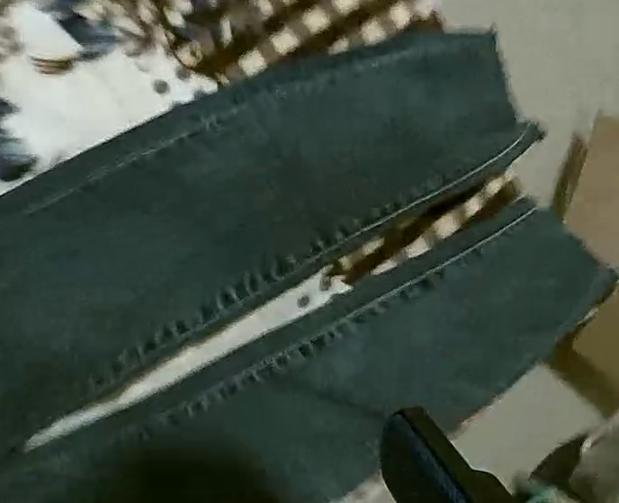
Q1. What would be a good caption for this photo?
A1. A pair of dark trousers laid flat on a patterned cloth, seen from a robot's gripper.

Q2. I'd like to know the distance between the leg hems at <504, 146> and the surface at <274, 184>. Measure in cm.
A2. 14.3

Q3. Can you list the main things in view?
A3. Dark trousers, patterned fabric, cardboard, a black gripper tip

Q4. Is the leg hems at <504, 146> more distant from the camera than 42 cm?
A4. No

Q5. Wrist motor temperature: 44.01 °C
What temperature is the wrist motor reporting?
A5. The wrist motor is reporting 44.01 °C.

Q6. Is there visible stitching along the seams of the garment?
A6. Yes, stitching can be seen running along the seams.

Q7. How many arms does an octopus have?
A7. Eight arms

